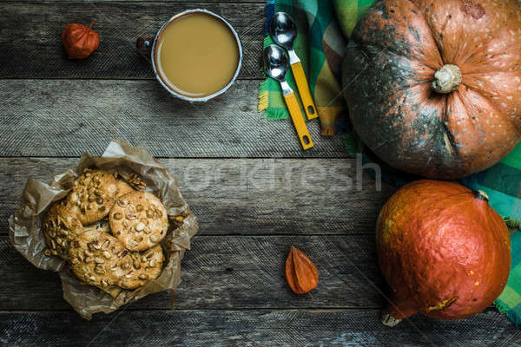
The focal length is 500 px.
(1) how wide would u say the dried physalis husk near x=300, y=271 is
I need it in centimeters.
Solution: Approximately 4.0 centimeters.
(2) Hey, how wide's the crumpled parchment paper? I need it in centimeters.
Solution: I'd put it at 20.6 centimeters.
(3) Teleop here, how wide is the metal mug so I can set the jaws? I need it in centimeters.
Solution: Just about 11.2 centimeters.
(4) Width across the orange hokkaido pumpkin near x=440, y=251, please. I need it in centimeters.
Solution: roughly 15.6 centimeters
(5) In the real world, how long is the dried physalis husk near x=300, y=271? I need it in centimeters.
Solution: It's 6.1 centimeters long.
